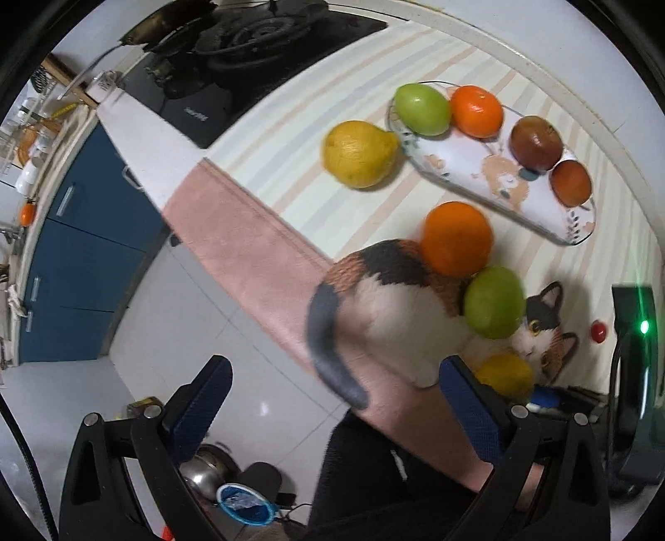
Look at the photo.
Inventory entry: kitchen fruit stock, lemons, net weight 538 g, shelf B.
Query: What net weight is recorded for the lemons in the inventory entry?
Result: 538 g
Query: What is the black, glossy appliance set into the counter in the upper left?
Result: It is a stove cooktop.
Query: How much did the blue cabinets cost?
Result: The photo can't tell that.
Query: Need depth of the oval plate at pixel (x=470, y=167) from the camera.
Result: The oval plate at pixel (x=470, y=167) sits about 21.8 centimeters away.
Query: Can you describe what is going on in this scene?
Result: A gripper is held over a table in a kitchen, where a striped cloth with a cat design is spread out. Several fruits lie on the cloth and on a patterned tray. Blue cabinets, a cooktop and a tiled floor are visible to the left.
